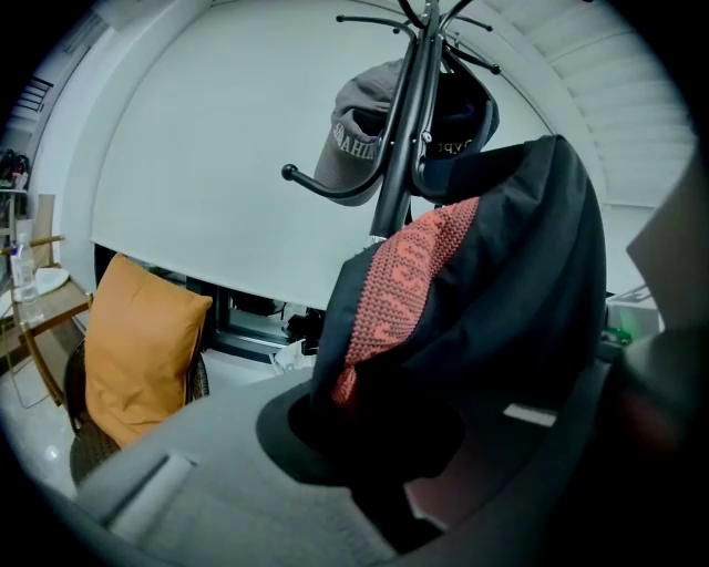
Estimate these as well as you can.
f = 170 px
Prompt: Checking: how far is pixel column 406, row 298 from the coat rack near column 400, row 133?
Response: 17.6 centimeters

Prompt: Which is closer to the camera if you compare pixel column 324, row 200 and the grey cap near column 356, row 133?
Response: The grey cap near column 356, row 133

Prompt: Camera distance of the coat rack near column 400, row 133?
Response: 13.7 centimeters

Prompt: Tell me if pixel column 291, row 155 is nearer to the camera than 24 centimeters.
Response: Nope

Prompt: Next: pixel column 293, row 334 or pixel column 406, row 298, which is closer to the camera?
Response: Pixel column 406, row 298

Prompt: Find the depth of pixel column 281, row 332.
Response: 87.4 centimeters

